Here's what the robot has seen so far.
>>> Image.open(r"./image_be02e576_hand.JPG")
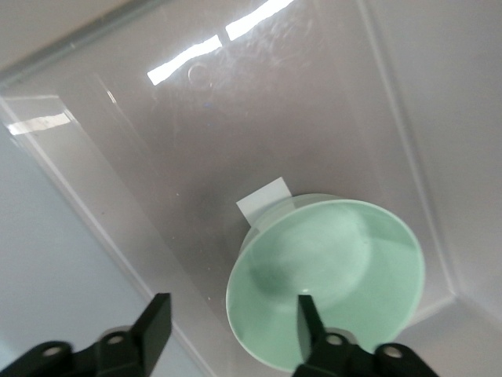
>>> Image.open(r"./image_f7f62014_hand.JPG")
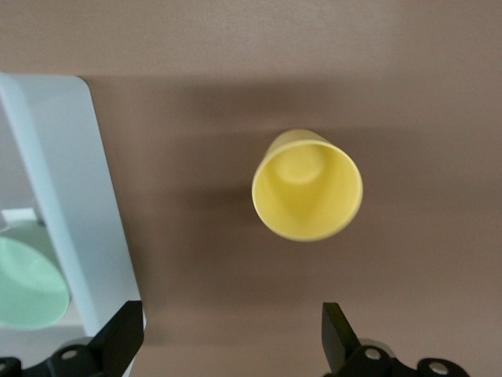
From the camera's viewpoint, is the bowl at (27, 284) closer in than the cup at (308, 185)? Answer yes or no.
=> no
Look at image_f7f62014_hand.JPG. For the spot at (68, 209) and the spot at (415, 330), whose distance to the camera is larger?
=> the spot at (415, 330)
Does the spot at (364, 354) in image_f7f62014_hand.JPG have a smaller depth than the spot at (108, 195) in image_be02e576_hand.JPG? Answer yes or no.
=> yes
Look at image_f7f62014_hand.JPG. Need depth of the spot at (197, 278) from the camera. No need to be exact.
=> about 35 centimetres
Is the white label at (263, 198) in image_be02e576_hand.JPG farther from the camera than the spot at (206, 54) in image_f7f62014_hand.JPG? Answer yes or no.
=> no
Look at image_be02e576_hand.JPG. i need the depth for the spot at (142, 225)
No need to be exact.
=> about 20 centimetres
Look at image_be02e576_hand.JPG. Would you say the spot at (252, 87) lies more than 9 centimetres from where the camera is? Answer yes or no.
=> yes
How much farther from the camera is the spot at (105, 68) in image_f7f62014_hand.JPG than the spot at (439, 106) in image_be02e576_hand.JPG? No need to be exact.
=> 6 centimetres
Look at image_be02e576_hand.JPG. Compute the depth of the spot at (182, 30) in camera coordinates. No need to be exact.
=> about 16 centimetres
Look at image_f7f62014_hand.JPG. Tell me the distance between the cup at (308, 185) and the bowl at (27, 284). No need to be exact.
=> about 35 centimetres
